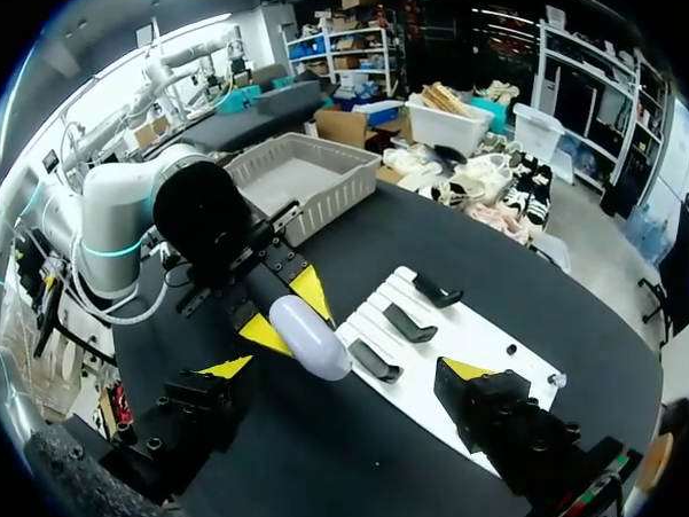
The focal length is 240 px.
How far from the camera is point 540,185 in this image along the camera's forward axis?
71.9cm

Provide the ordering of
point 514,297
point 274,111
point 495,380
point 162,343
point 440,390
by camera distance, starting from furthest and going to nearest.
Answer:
point 274,111
point 162,343
point 514,297
point 440,390
point 495,380

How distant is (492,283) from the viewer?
0.32 metres

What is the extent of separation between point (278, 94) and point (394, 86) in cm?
260.9

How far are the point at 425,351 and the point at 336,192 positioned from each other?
295 mm

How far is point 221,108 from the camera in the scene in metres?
1.58

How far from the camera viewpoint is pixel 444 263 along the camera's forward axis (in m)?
0.35

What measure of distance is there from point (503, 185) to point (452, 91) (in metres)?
1.10

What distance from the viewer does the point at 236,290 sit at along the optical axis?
0.16m

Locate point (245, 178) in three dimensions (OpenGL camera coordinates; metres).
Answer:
(-0.267, 0.221, -0.596)

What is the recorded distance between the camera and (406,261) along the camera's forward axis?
365 mm

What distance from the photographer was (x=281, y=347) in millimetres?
130

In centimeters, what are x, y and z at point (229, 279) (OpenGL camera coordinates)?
(-8.7, -1.5, -16.8)

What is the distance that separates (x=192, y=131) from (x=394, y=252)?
2.21 m

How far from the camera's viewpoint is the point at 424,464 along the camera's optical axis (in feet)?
0.59

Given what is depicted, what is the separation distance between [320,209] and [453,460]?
1.368 ft

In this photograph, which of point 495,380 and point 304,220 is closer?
point 495,380

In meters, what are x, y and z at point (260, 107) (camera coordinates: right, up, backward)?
(-0.473, 0.865, -1.121)

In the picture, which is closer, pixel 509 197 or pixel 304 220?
pixel 304 220

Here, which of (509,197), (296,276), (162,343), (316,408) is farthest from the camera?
(509,197)

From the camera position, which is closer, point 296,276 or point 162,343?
point 296,276

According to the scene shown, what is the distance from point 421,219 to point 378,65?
11.423ft

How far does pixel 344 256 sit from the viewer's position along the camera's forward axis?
1.281 ft
